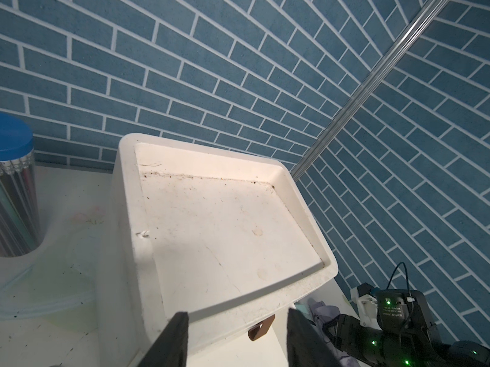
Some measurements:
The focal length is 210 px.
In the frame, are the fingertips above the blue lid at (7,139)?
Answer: no
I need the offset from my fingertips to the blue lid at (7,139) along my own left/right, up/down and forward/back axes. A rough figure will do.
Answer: left 25 centimeters, up 4 centimeters and forward 17 centimeters
